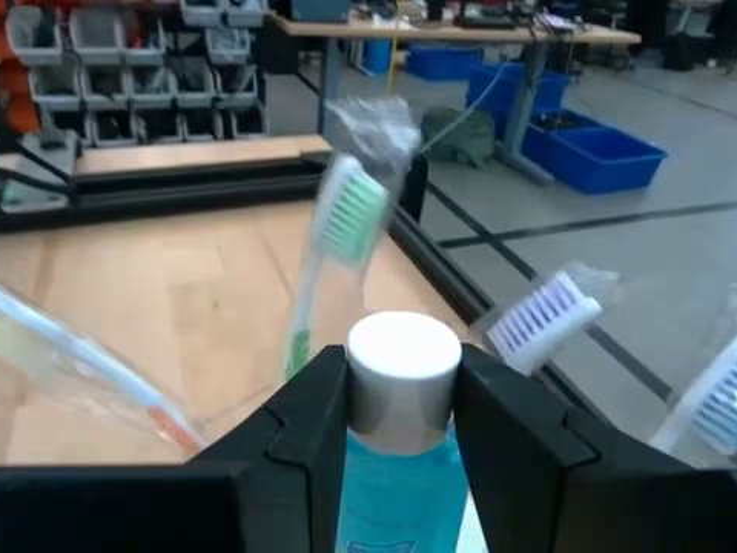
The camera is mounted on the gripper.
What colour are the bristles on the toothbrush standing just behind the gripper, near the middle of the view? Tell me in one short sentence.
The bristles are green.

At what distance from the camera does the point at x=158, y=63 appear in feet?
Maybe 6 ft.

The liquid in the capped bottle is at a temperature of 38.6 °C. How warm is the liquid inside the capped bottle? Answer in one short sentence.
The liquid in the bottle is at 38.6 °C.

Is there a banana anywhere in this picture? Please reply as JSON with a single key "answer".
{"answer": "no"}

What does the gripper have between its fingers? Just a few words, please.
A bottle with a white cap

